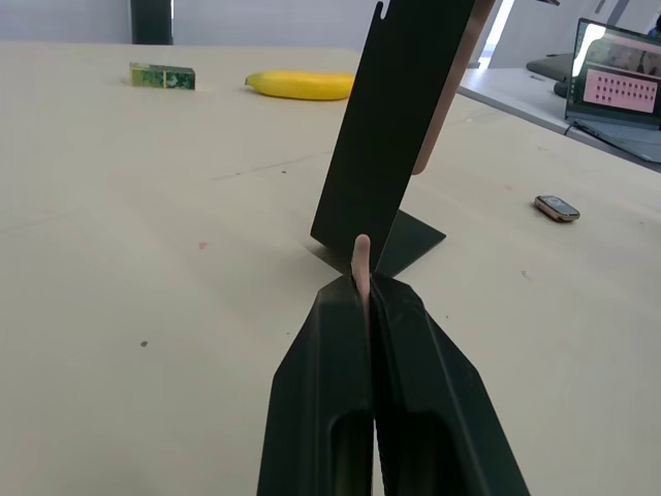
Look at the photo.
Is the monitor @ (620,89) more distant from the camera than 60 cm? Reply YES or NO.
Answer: YES.
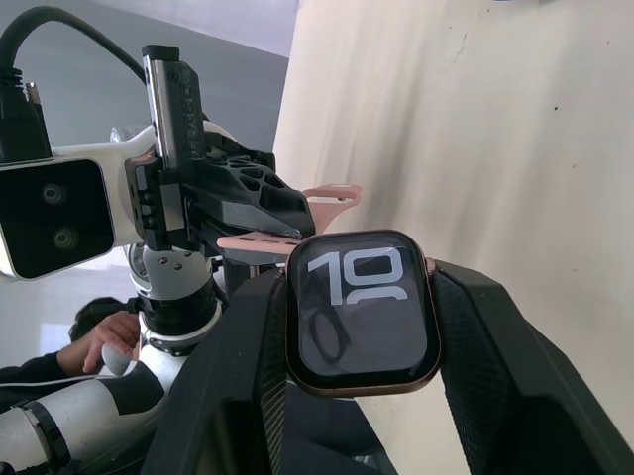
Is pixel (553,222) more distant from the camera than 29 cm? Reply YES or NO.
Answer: NO.
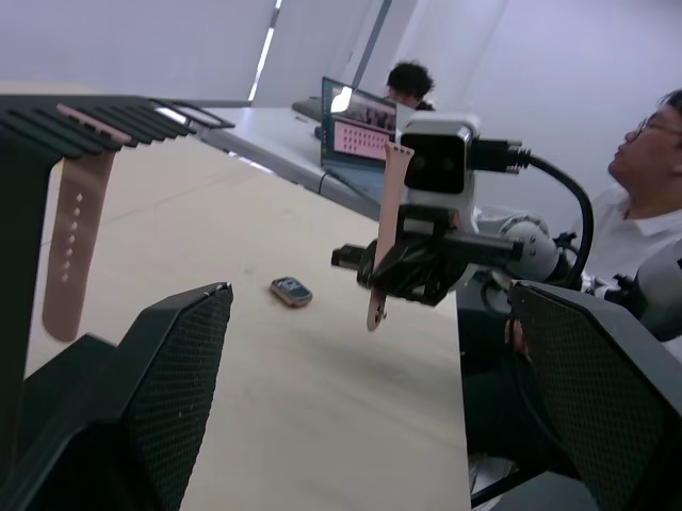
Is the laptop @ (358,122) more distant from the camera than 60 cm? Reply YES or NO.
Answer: YES.
